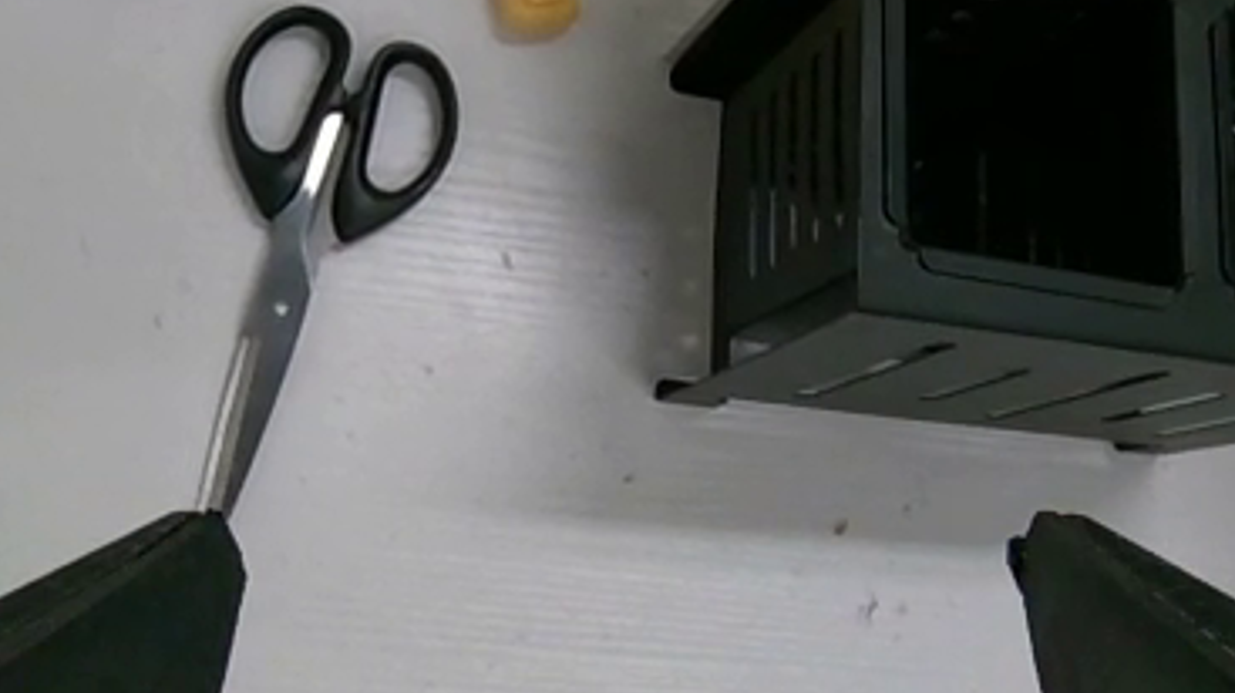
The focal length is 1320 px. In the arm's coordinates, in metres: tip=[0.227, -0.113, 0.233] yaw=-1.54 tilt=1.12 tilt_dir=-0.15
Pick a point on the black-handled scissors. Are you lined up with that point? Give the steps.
Black-handled scissors: pixel (311, 210)
Spot straight below the gripper: (373, 615)
Gap right in the picture ~ -0.023 m
Gap up in the picture ~ 0.110 m
Picture right, in the arm's axes = (cos(yaw), sin(yaw)) = (cos(-1.54), sin(-1.54)) = (0.031, -1.000)
Picture up, in the arm's axes = (-sin(yaw), cos(yaw)) = (1.000, 0.031)
Move = gap right * picture right + gap up * picture up = -0.023 * (0.031, -1.000) + 0.110 * (1.000, 0.031) = (0.109, 0.026) m
Target = tip + move = (0.227, -0.113) + (0.109, 0.026) = (0.336, -0.087) m
Length of the move = sqrt(0.109**2 + 0.026**2) = 0.112 m
Lined up (within 0.02 m)? 0.112 >= 0.02, so no
